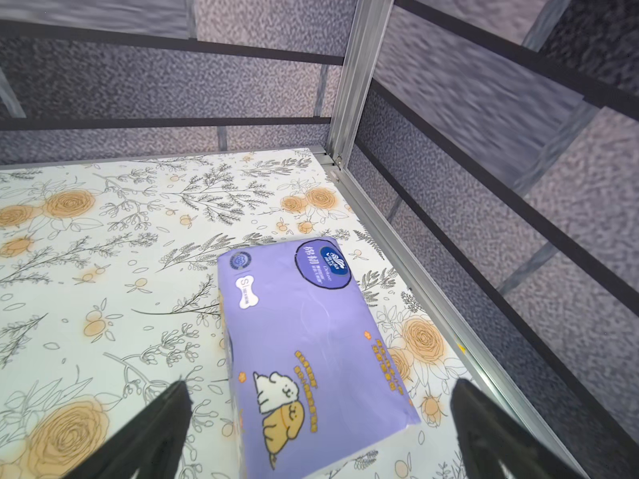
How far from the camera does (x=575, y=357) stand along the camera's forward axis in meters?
0.24

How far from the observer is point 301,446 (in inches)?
5.10

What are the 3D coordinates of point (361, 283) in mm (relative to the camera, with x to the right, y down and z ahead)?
(43, 42, 276)

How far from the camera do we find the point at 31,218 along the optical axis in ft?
0.80

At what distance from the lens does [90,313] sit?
7.94 inches

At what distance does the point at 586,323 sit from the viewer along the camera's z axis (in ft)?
0.75

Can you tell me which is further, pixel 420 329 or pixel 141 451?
pixel 420 329

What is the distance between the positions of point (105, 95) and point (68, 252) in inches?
7.70

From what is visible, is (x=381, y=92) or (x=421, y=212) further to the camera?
(x=381, y=92)

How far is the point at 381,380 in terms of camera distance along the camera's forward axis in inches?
6.10

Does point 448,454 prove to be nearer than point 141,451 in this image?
No

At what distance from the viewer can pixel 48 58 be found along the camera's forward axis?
0.912 ft

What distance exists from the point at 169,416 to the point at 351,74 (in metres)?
0.45

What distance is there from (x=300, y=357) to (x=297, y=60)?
0.38 metres

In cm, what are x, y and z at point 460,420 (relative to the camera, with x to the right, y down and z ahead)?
(4.7, 5.6, 8.9)

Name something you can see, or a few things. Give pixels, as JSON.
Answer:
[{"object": "metal frame rail", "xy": [407, 270]}]

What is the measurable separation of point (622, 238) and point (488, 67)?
0.18 metres

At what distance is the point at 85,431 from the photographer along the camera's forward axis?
0.521 feet
